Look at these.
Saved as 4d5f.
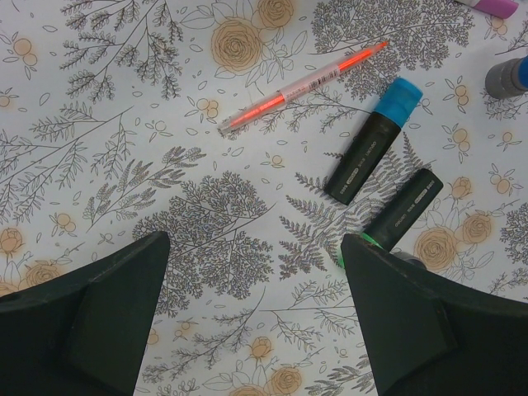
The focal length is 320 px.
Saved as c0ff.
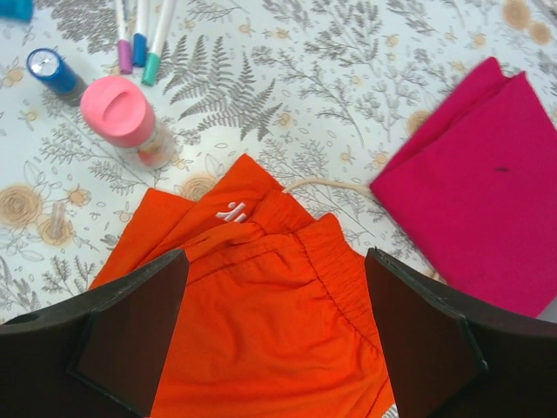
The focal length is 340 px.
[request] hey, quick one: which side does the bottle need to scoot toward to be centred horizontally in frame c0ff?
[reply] right
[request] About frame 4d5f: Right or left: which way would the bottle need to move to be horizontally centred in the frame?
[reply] left
